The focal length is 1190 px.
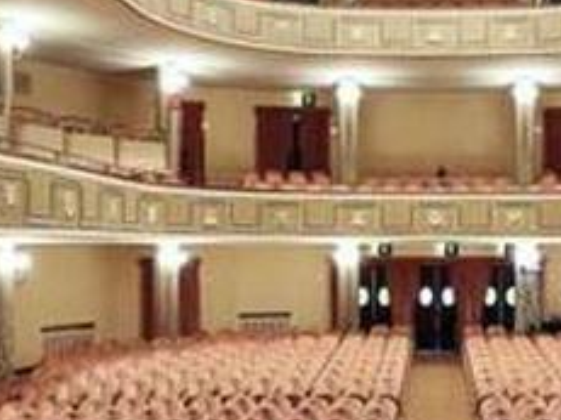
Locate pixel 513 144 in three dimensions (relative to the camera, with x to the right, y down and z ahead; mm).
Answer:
(5152, -1439, 26044)

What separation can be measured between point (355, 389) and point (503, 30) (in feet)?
33.2

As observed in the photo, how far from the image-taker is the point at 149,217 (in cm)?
2003

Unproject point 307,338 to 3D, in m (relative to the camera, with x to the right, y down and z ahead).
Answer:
(0.49, 2.25, 21.20)

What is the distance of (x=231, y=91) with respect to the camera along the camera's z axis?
26323mm

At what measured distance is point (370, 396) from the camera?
13.6m

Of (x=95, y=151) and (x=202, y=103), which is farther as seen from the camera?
(x=202, y=103)

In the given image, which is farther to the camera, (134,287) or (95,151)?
(134,287)

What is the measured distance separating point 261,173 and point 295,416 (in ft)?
45.5

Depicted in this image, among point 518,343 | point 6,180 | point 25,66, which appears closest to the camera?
point 6,180

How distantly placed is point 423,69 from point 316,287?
5.57 meters

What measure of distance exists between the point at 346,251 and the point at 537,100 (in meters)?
5.34

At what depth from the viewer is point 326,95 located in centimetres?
2609

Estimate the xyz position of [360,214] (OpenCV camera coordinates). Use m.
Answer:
(1.53, 0.10, 22.86)

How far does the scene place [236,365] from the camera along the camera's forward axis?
16659 millimetres

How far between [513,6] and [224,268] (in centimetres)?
847

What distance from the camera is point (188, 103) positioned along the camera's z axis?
1021 inches

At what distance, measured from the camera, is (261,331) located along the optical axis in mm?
25019

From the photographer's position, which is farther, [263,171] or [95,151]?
[263,171]

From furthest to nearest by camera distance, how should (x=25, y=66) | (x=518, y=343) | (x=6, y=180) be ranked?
(x=25, y=66)
(x=518, y=343)
(x=6, y=180)

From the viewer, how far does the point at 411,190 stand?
23.0m

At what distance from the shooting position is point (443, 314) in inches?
995

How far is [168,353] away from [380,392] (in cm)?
611
